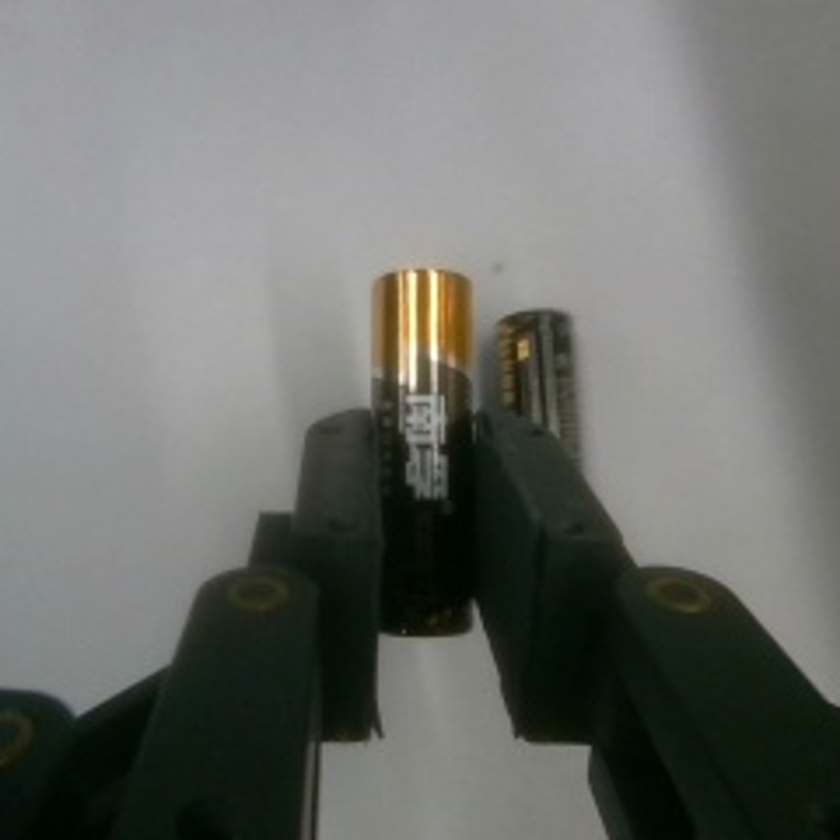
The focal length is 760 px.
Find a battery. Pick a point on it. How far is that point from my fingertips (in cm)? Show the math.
Where the fingertips would meet: at (412, 464), depth ≈ 11.2 cm
Battery: at (421, 295), depth ≈ 9.8 cm
Ahead = object depth − fingertip depth = 9.8 − 11.2 = -1.4 cm
Right of the fingertips ≈ 0.0 cm
Down from the fingertips ≈ -2.3 cm
Straight-line distance = √(ahead² + right² + down²) = √((-1.4)² + 0.0² + (-2.3)²) = 2.7 cm
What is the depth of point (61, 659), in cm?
13.0
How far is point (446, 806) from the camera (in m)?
0.130
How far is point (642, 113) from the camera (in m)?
0.154
